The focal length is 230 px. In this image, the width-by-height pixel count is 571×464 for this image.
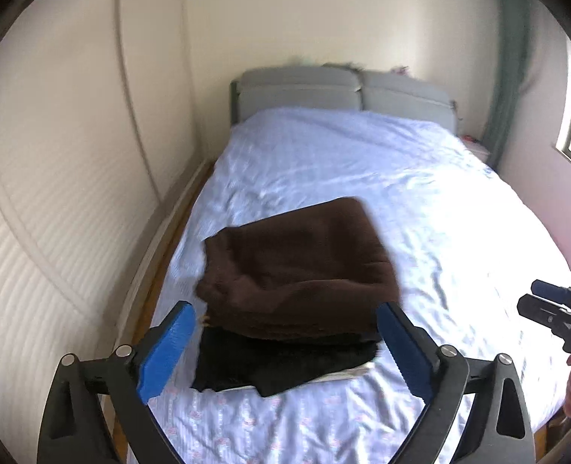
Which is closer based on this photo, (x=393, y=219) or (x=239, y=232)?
(x=239, y=232)

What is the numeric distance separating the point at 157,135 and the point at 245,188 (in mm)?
961

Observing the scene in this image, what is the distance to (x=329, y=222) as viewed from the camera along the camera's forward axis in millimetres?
310

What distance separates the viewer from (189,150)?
179.8 cm

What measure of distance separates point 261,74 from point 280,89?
0.707 ft

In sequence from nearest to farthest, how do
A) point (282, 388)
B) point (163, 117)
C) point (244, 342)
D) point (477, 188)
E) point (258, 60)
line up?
point (282, 388) → point (244, 342) → point (477, 188) → point (163, 117) → point (258, 60)

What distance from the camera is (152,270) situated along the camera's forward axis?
1.21m

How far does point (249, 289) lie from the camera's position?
0.881 ft

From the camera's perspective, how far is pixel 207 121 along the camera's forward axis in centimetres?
185.6

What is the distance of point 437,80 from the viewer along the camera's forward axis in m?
1.45

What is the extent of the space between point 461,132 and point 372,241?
2.52 m

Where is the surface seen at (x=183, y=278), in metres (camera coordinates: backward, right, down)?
(-0.552, -0.267, 0.118)

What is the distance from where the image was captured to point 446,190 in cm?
78.2

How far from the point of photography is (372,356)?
321 mm

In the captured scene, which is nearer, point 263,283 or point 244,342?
point 263,283

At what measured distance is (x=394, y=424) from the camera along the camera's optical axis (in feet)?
0.89

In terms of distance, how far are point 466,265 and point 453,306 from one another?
0.16m

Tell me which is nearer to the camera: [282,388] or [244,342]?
[282,388]

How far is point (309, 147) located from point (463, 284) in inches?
35.19

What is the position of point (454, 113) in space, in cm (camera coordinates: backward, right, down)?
(-139.9, 145.4, -104.6)

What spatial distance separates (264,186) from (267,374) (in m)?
0.66

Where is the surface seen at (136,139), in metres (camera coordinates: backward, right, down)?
(-1.053, -0.856, -0.541)

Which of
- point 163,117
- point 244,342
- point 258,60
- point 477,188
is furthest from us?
point 258,60
